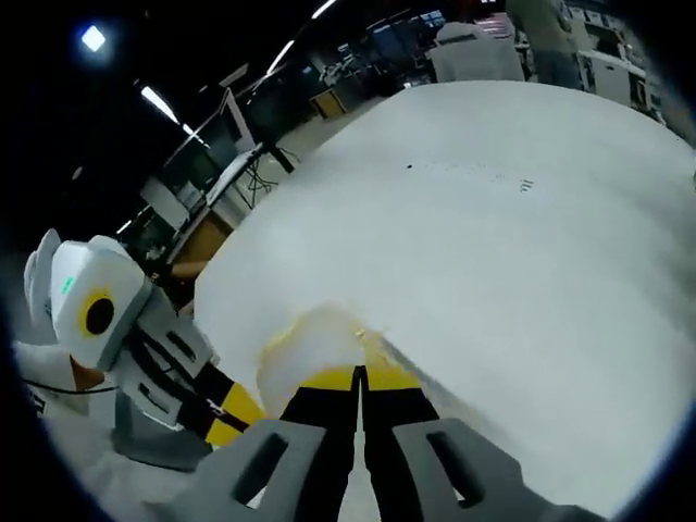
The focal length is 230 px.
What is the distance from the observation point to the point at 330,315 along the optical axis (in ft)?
0.921

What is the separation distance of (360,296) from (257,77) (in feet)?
20.049

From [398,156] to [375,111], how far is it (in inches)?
19.57

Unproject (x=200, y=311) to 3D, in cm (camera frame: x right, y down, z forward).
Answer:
(-41.5, 12.6, 50.2)

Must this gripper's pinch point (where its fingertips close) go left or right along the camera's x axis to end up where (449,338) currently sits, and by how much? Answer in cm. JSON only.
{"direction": "right", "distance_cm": 7.4}

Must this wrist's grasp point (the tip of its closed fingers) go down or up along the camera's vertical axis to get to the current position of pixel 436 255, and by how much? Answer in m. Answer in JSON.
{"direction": "up", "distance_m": 0.066}

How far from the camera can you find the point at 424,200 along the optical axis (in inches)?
12.48

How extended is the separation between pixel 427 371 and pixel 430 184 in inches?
10.71

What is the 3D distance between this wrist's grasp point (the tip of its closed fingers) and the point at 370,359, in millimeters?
101

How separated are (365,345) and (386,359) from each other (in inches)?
1.15

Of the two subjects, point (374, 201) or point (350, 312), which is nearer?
point (350, 312)

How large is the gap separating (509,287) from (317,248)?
0.957 feet

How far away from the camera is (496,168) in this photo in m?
0.282

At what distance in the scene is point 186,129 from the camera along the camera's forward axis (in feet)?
11.925

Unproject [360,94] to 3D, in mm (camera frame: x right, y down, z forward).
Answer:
(83, -3870, 4197)

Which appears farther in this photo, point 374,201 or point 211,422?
point 374,201

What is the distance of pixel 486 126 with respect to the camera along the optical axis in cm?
35.6

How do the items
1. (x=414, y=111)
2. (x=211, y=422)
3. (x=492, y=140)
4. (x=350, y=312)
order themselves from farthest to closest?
1. (x=414, y=111)
2. (x=492, y=140)
3. (x=350, y=312)
4. (x=211, y=422)

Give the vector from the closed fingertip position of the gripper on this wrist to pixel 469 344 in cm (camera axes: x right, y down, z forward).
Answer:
(8.9, 1.6, 5.2)

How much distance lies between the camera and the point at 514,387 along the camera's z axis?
0.135 meters

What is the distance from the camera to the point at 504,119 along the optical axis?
346 mm

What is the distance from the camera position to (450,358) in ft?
0.597

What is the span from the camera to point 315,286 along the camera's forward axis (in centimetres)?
32.5

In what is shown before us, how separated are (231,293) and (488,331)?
0.486m

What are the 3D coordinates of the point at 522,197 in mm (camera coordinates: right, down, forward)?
(213, -86, 231)

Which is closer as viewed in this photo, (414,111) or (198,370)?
(198,370)

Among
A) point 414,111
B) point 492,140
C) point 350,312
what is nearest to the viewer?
point 350,312
